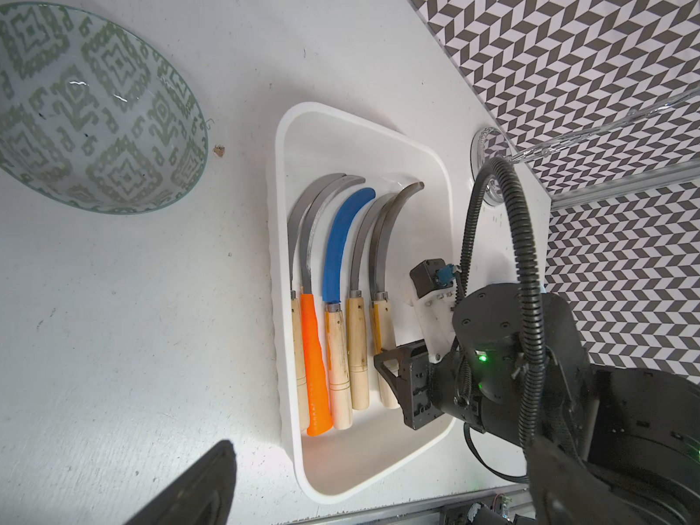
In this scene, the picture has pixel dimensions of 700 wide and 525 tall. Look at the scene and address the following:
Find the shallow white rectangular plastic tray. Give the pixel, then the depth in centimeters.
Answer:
(358, 464), 30.7 centimeters

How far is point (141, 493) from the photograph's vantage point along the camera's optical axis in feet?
0.794

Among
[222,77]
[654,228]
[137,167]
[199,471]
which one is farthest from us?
[654,228]

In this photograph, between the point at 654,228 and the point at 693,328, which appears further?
the point at 654,228

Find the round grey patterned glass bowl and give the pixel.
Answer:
(76, 109)

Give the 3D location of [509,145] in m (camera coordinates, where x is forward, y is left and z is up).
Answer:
(0.690, -0.379, 0.255)

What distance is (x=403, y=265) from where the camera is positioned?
1.477 ft

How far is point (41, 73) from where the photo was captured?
21.1 centimetres

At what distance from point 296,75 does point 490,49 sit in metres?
0.393

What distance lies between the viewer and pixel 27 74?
0.205m

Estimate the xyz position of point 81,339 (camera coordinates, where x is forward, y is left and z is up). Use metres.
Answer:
(0.230, 0.204, -0.056)

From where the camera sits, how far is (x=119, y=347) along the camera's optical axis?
0.243m

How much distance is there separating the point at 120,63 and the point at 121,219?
10.8 cm

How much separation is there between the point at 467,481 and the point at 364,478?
340 mm

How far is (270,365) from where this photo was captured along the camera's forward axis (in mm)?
315

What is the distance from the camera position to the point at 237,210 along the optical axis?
1.003 ft

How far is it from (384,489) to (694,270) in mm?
762

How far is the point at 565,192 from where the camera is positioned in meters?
0.800

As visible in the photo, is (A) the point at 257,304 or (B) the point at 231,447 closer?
(B) the point at 231,447
